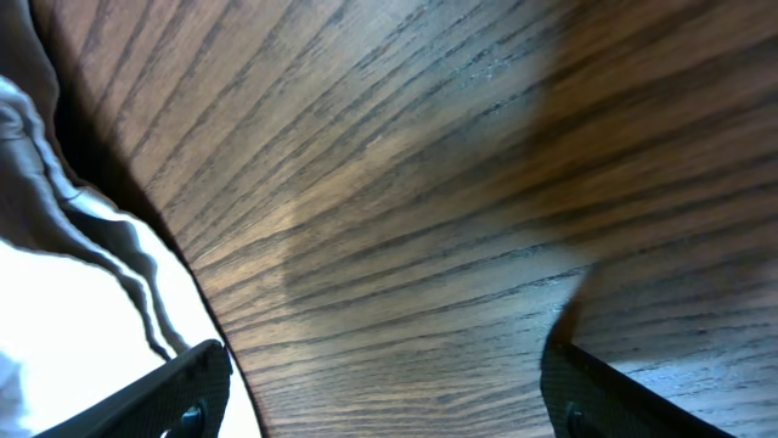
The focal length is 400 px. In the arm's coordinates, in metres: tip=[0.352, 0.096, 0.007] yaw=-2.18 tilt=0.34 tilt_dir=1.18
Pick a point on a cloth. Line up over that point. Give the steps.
Cloth: at (103, 314)
Going straight down, the gripper lands at: (404, 316)
Error right in the image ≈ -0.115 m
Error up in the image ≈ -0.028 m
Image right, in the arm's axes = (cos(yaw), sin(yaw)) = (cos(-2.18), sin(-2.18)) = (-0.572, -0.820)
Image up, in the arm's axes = (-sin(yaw), cos(yaw)) = (0.820, -0.572)
Move = error right × image right + error up × image up = -0.115 × (-0.572, -0.820) + (-0.028) × (0.820, -0.572) = (0.043, 0.110) m
Goal = tip + move = (0.352, 0.096) + (0.043, 0.110) = (0.395, 0.206) m
Distance to move = √(0.043² + 0.110²) = 0.118 m
Lined up before the move (within 0.02 m)? 0.118 ≥ 0.02, so no
